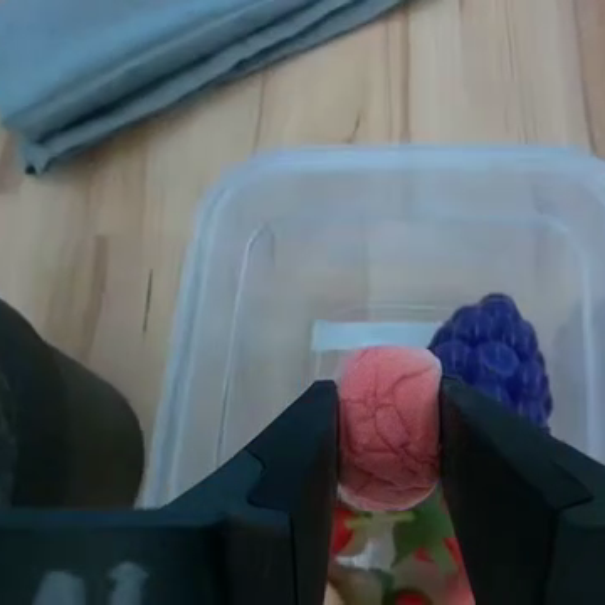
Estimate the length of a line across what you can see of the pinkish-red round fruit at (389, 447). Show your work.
Physical size ≈ 3.0 cm
Endpoints: (389, 347), (389, 510)
Size in pixels = 510 - 347 = 163 px
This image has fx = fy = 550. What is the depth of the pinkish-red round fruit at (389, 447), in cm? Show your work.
Depth = focal length · physical size / size in pixels = 550 · 3.0 / 163 = 10.1 cm
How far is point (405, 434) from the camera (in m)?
0.10
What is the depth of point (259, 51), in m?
0.27
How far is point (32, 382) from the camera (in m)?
0.15
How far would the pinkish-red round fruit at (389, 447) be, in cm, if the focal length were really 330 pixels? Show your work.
Depth = focal length · physical size / size in pixels = 330 · 3.0 / 163 = 6.1 cm
